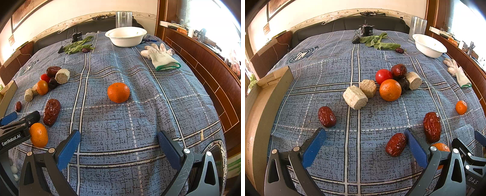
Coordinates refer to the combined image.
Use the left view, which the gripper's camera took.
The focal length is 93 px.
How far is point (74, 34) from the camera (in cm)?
33.5
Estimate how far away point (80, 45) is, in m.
0.269
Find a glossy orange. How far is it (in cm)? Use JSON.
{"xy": [118, 92], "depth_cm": 12.5}
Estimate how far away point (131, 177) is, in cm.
7.6
